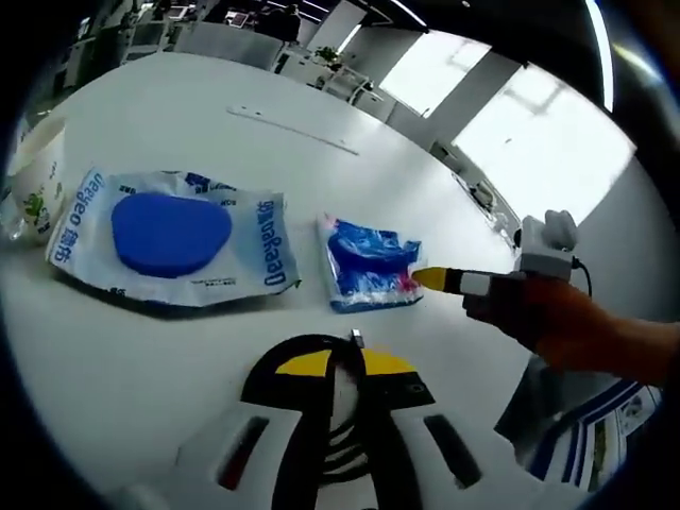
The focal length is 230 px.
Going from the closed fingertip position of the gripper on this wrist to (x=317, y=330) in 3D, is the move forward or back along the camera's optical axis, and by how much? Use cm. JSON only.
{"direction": "forward", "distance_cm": 4.2}

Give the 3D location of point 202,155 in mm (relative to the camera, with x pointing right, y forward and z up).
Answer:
(-167, 203, 113)

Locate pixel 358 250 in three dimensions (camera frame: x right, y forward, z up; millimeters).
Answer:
(11, 212, 3)

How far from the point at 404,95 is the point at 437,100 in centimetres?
75.9

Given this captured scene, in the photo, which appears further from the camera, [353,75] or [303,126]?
[353,75]

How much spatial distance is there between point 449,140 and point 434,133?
1.351m

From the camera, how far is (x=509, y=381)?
271 mm

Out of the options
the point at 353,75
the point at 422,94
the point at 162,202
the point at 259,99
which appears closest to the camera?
the point at 162,202

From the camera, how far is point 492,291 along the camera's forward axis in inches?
6.76

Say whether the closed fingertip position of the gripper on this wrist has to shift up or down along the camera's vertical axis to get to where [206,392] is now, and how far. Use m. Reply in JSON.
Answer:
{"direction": "down", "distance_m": 0.032}

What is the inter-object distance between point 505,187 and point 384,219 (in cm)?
239.6

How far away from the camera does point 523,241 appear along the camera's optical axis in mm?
177

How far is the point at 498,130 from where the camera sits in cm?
189.8

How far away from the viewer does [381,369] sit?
89 millimetres

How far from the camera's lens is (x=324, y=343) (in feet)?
0.473

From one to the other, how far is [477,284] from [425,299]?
9.5cm

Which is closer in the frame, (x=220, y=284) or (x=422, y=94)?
(x=220, y=284)

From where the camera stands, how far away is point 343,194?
311 millimetres

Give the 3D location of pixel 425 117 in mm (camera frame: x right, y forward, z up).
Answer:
(1163, 2725, 1996)

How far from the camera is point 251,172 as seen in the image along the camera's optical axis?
233 millimetres

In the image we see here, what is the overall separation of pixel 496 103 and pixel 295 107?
2857 millimetres

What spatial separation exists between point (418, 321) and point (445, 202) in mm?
526

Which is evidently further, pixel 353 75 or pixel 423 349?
pixel 353 75

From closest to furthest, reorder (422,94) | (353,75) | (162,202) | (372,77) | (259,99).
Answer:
(162,202), (259,99), (353,75), (422,94), (372,77)

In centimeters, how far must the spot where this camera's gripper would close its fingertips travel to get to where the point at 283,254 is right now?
7.5

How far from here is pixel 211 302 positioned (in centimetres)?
12.2

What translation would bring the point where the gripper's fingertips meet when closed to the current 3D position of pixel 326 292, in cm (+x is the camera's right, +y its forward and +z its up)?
(-1.5, 6.9, 1.6)
